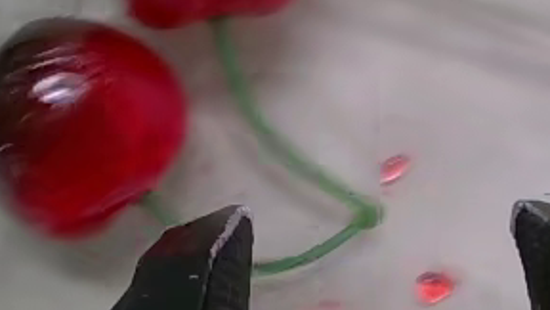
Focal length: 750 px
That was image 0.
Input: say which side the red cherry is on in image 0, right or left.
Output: Left.
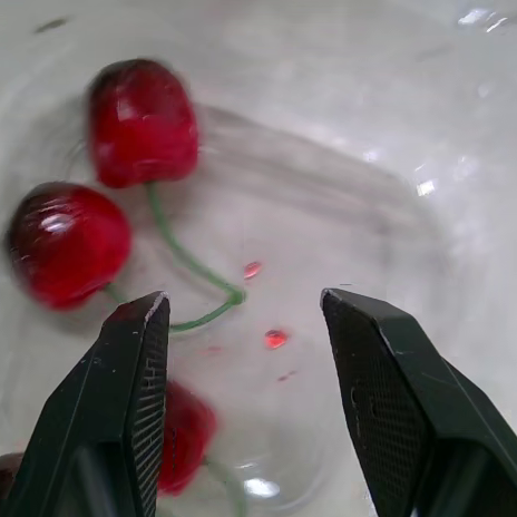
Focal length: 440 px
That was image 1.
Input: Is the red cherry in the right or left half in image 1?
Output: Left.
